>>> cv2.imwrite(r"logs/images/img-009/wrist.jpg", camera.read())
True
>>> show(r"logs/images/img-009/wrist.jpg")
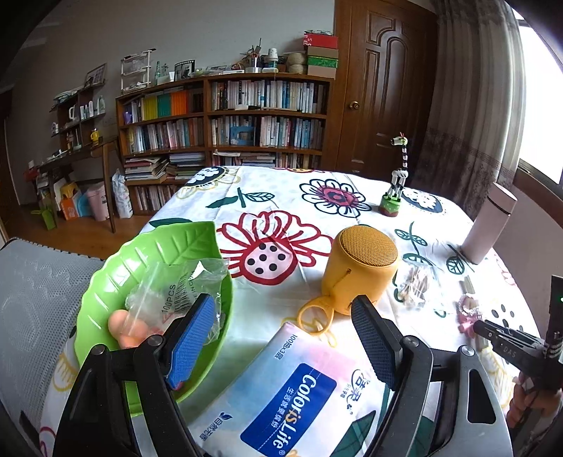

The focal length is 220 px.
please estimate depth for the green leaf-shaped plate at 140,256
235 mm
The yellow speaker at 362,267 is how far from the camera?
176 mm
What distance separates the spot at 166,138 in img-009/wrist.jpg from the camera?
1333 mm
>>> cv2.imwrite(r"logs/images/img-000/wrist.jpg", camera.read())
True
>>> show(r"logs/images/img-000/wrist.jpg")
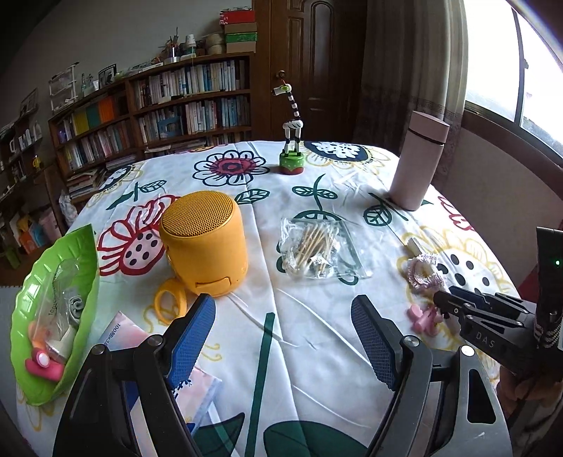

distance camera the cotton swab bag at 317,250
238 mm
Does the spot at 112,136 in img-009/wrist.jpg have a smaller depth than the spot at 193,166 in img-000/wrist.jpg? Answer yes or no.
no
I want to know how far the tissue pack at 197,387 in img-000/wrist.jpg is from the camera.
103 mm
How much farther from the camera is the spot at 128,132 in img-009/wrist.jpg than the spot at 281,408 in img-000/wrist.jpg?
1136 mm
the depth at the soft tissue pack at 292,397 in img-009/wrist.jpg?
114 mm
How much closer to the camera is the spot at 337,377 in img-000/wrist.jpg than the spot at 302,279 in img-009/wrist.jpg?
118 mm
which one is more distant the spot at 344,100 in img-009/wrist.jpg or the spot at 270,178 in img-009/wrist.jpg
the spot at 344,100 in img-009/wrist.jpg
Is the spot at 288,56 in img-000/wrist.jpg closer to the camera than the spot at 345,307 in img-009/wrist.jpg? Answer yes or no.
no
